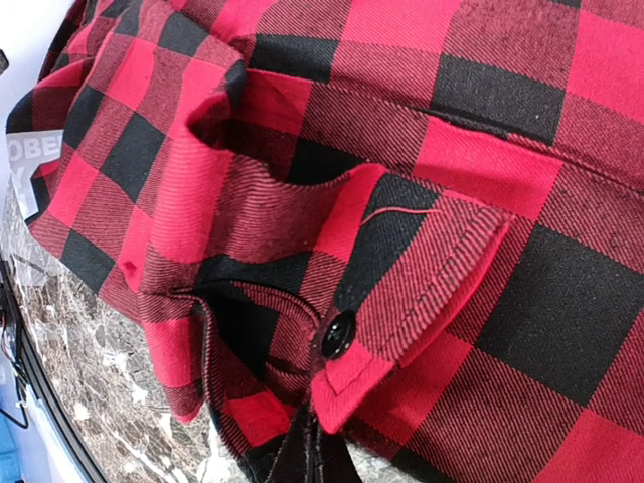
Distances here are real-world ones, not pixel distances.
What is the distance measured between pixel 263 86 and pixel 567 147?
0.101 meters

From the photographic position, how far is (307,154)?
110mm

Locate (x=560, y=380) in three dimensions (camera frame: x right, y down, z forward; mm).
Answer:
(64, 36, 68)

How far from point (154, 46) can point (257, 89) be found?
8.5 centimetres

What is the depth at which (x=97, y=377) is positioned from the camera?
0.673 feet

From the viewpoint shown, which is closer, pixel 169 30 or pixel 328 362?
pixel 328 362

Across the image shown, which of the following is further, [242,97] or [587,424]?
[242,97]

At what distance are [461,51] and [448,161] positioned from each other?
4.1 cm

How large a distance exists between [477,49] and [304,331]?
106 mm

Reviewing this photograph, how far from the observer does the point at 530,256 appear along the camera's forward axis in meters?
0.075

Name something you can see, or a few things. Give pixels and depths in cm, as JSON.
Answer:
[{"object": "buttoned cuff", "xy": [403, 292], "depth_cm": 7.0}]

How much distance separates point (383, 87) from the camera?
0.107 meters

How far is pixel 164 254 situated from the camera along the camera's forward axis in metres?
0.093

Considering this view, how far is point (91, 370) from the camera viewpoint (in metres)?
0.211

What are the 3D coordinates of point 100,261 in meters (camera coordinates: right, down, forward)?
(-0.117, 0.010, 0.164)

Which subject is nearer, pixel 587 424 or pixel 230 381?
pixel 587 424

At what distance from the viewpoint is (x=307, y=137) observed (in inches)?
4.31

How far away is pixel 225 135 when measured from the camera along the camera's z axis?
12.6cm
